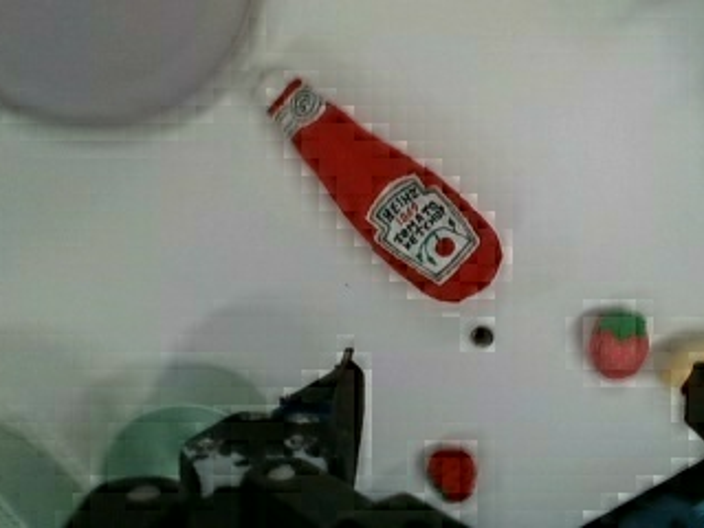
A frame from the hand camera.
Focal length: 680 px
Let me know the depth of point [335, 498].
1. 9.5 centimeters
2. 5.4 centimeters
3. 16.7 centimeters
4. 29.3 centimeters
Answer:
1.
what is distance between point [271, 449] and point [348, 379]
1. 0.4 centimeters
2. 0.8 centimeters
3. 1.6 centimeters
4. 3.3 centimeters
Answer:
4.
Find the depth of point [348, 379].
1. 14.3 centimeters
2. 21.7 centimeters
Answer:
1.
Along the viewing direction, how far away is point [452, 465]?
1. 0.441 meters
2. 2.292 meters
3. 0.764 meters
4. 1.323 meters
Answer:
1.
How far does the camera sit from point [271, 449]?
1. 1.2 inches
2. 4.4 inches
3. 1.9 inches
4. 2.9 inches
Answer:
2.
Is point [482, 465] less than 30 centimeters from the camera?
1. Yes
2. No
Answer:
2.
